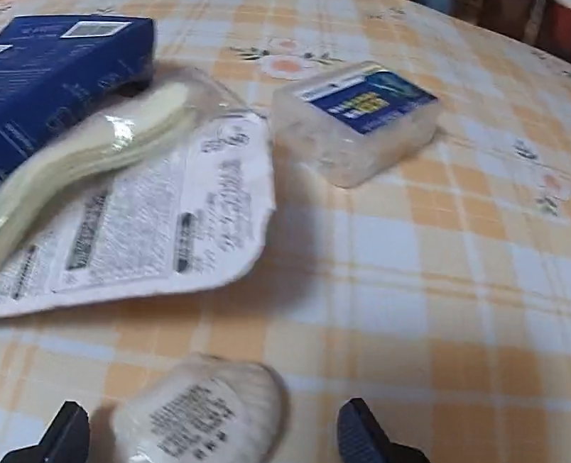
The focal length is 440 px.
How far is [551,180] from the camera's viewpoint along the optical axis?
23.0 centimetres

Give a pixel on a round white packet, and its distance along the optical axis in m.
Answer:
(200, 432), 0.103 m

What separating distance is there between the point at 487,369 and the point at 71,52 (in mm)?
222

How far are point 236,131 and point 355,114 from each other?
0.068 meters

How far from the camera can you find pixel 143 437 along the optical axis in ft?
0.334

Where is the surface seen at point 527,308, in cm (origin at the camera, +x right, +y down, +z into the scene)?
(10.2, 2.7, 16.2)

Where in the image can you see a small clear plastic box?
(356, 121)

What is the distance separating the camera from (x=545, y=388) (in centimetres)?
13.8

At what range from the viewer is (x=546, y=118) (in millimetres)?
290

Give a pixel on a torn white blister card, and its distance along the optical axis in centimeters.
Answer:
[142, 227], 12.0 centimeters

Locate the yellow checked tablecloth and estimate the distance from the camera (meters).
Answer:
[498,305], 0.160 meters

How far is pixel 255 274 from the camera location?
156 mm

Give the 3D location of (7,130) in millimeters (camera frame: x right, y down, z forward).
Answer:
(-100, -42, 136)

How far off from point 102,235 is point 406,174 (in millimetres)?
144

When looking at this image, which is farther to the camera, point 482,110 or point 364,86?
point 482,110

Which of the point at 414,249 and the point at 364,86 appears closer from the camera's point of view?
the point at 414,249

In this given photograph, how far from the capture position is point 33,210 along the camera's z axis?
12.5cm

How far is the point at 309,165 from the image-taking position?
0.659 ft

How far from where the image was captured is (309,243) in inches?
6.64

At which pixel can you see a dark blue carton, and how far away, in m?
[0, 106], 0.140 m

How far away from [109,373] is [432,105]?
18.8cm

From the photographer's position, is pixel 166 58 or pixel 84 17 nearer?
pixel 84 17
